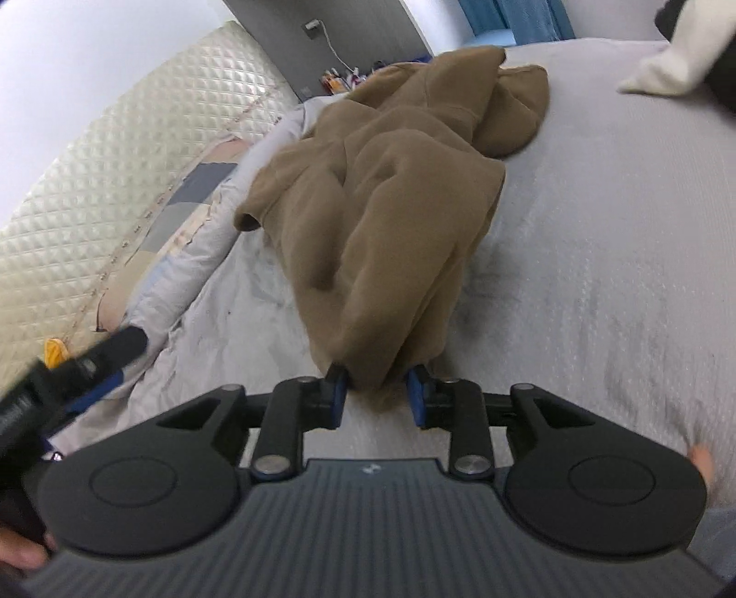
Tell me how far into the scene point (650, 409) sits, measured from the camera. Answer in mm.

Around 147 mm

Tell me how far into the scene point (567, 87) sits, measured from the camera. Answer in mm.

Around 414 mm

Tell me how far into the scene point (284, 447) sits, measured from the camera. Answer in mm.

Around 64 mm

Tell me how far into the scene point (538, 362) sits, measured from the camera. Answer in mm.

Around 213 mm

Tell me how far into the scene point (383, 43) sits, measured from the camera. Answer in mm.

Around 1321 mm

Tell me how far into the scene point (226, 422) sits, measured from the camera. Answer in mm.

Around 72 mm

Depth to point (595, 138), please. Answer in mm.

Around 313 mm

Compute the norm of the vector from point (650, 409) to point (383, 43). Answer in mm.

Around 1700 mm

